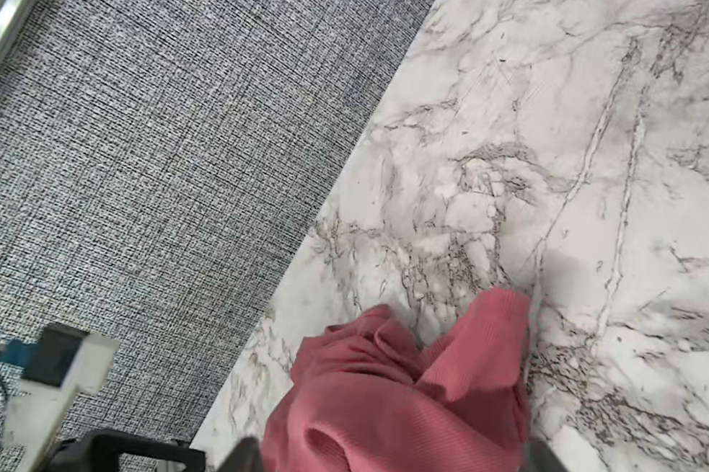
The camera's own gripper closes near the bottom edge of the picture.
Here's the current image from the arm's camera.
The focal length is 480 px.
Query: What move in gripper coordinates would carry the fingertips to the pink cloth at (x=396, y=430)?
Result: 4 millimetres right, 145 millimetres down, 122 millimetres forward.
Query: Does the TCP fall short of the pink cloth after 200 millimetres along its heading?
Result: No.
